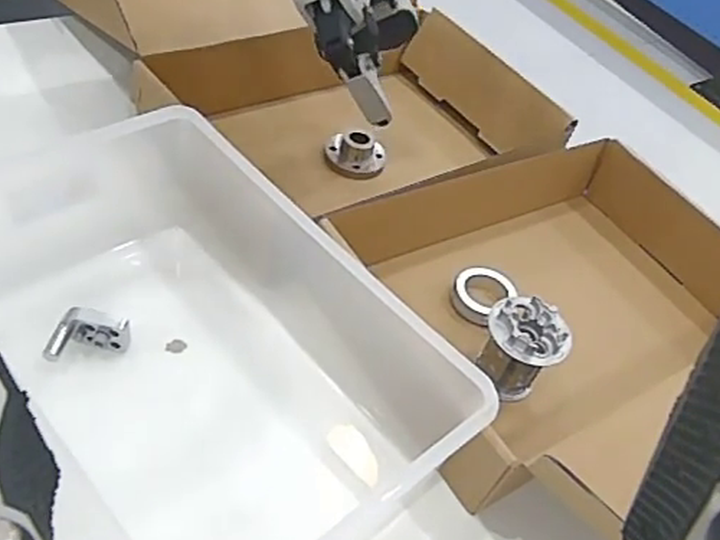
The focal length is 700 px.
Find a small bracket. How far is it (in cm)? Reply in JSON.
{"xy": [91, 337], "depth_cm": 42.9}
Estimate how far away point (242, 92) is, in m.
0.630
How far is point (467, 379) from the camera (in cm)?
37.6
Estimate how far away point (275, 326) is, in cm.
46.9
